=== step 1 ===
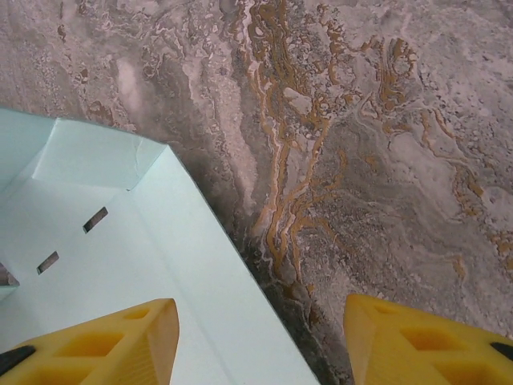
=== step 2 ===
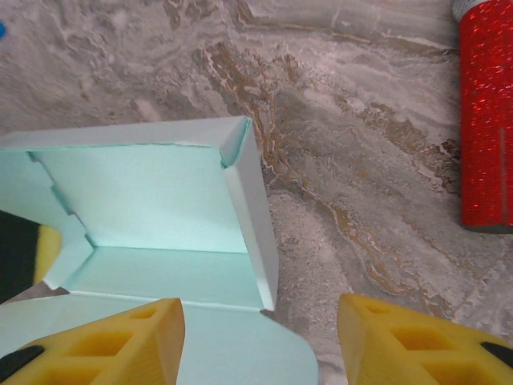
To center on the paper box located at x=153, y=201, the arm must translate left.
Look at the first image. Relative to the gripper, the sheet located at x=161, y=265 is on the left.
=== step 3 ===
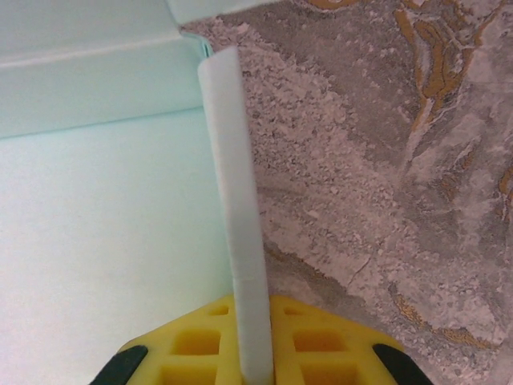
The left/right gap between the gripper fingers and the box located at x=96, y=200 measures 4.9 cm left.
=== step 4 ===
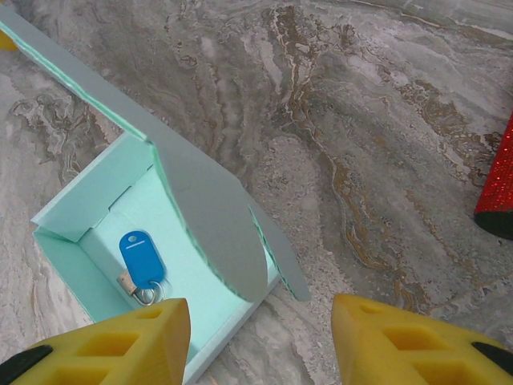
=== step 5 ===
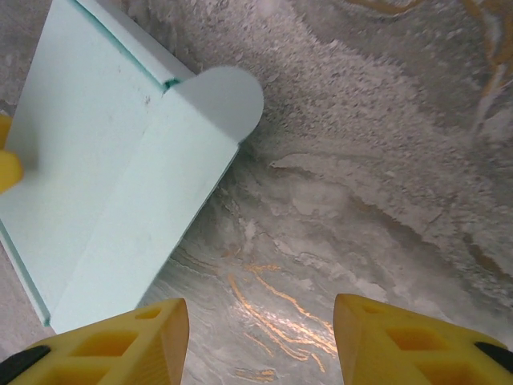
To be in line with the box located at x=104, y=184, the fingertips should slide 7.2 cm left.
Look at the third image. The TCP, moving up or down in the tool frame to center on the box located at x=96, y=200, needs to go 3.0 cm up.
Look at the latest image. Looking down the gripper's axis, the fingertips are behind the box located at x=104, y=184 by 6.3 cm.
